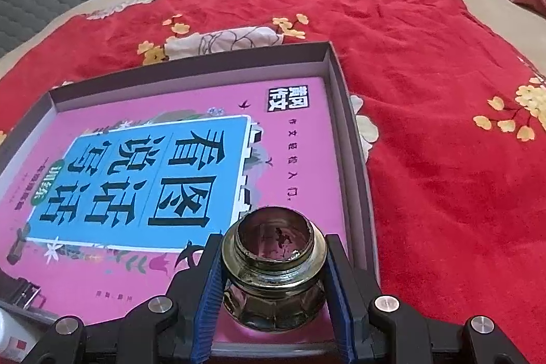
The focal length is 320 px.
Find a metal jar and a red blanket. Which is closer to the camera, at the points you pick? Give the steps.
Metal jar: pixel (275, 262), depth: about 9.5 cm
Red blanket: pixel (508, 213), depth: about 15.2 cm
Depths: 9.5 < 15.2
Closer: metal jar
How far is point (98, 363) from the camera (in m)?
0.060
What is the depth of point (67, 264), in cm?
15.6
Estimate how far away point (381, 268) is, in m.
0.139
